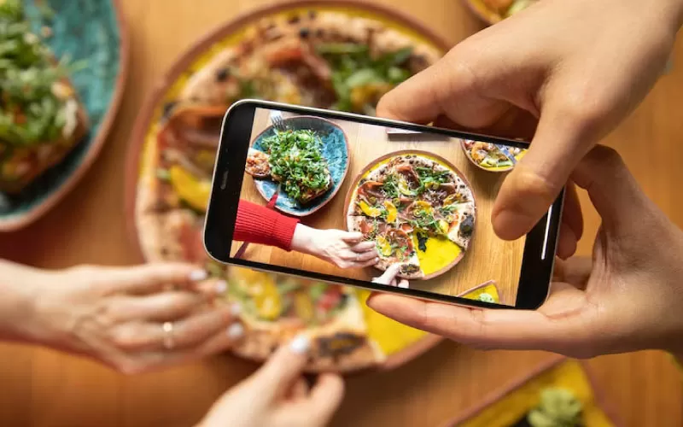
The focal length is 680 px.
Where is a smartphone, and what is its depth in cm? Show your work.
Pixel: (373, 205)
Endpoints: (217, 166), (555, 248)
Size in pixels = sqrt((555 - 217)**2 + (248 - 166)**2) = 348 px
True size ~ 14.2 cm
Depth = focal length * true size / size in pixels = 680 * 14.2 / 348 = 27.7 cm
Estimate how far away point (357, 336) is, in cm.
35.0
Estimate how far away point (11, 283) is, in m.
0.346
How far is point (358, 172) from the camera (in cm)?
27.9
